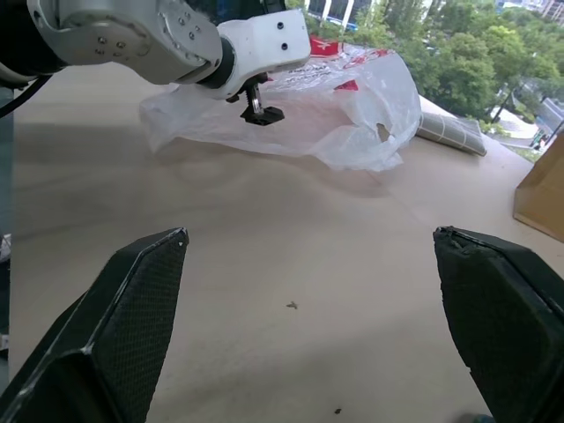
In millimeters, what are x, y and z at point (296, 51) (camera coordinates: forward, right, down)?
(301, 17, -139)

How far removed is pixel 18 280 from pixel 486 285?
26.4 cm

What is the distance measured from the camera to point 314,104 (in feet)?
1.311

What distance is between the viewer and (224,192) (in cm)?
33.8

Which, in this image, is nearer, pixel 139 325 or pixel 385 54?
pixel 139 325

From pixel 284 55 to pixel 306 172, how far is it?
0.453ft

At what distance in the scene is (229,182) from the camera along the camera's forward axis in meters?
0.352

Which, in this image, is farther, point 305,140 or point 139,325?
point 305,140

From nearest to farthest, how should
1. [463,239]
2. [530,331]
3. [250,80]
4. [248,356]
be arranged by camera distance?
[530,331]
[463,239]
[248,356]
[250,80]

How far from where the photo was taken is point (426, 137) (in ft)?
1.927

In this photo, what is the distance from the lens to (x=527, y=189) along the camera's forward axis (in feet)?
1.466

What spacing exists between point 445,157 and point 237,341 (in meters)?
0.466

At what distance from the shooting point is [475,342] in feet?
0.250

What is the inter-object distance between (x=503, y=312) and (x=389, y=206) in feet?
1.082

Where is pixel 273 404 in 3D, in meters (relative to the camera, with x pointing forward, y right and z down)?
(0.193, -0.002, 0.108)

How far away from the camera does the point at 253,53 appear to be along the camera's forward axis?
0.298 metres

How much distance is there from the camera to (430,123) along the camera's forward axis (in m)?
0.563

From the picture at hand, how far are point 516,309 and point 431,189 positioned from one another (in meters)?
0.408

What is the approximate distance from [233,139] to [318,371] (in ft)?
0.891

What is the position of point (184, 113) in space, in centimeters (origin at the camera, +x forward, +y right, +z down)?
(36.7, -9.8, -10.4)

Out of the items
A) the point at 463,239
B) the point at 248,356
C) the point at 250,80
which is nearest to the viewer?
the point at 463,239

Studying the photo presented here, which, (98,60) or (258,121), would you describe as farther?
(258,121)

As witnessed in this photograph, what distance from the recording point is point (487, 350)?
72mm
